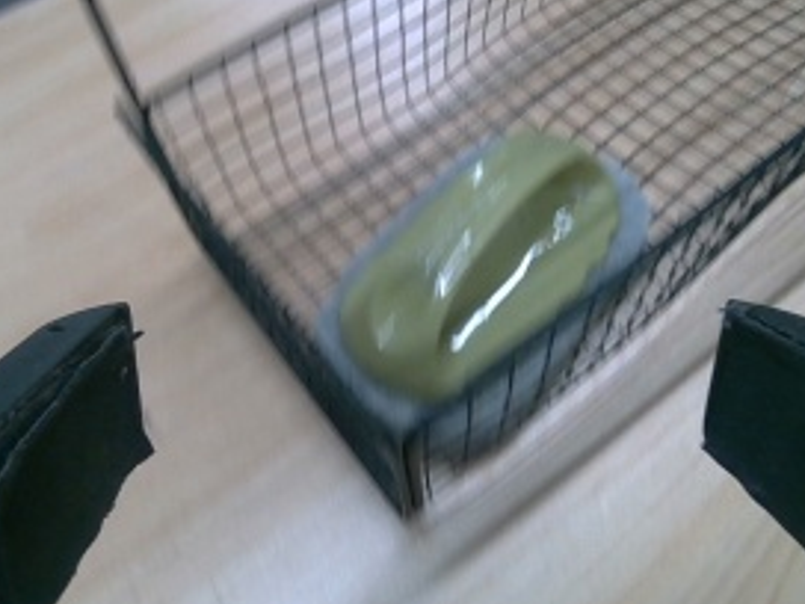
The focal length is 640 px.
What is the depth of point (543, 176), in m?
0.21
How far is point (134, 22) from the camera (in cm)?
37.3
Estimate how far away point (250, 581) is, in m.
0.20
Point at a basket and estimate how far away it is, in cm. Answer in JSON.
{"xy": [705, 54], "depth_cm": 29.5}
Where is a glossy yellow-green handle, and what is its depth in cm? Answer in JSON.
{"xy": [483, 264], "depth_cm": 20.3}
